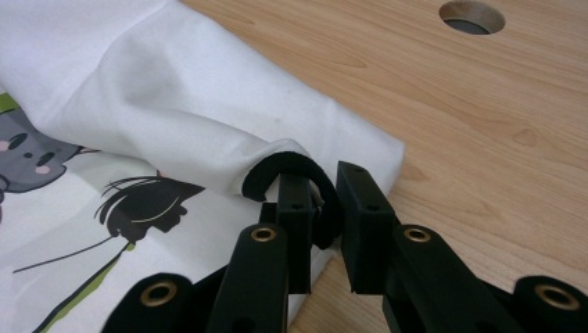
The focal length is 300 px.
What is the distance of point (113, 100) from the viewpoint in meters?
0.14

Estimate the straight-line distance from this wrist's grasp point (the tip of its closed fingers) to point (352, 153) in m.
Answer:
0.04

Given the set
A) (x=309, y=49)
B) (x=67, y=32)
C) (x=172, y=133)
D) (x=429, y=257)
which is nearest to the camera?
(x=429, y=257)

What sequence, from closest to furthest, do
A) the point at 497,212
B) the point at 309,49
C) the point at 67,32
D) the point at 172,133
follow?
the point at 172,133 → the point at 497,212 → the point at 67,32 → the point at 309,49

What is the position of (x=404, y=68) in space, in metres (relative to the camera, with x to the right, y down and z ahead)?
(0.076, -0.068, 0.206)

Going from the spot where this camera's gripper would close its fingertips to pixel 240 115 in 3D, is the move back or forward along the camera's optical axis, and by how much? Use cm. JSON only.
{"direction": "forward", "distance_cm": 4.6}

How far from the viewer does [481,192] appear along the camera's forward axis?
0.502ft

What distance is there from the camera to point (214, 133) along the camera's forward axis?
0.399 feet

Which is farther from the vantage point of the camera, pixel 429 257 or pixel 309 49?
pixel 309 49

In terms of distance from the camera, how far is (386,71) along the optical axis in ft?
0.67

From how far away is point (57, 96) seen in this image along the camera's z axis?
0.16 m

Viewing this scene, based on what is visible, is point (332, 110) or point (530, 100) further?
point (530, 100)

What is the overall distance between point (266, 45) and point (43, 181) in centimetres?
16.2

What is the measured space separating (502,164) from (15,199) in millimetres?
255

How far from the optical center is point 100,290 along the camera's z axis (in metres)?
0.13

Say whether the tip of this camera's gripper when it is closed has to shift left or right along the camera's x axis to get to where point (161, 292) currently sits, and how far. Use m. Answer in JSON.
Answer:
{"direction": "left", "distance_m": 0.035}

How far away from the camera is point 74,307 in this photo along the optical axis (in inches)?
4.88

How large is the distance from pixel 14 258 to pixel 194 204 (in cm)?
8.2

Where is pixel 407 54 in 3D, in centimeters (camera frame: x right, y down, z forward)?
(8.1, -8.0, 21.4)

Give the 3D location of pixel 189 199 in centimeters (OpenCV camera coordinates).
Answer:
(-5.2, 1.6, 15.0)

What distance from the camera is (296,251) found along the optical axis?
0.08m

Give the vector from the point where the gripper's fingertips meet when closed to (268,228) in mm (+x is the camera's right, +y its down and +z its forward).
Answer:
(-15, 7, -38)

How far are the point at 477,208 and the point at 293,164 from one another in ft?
0.35

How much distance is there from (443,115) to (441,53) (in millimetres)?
62

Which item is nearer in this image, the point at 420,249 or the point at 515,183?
the point at 420,249

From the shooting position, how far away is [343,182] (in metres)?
0.09

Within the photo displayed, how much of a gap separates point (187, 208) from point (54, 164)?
8.2 centimetres
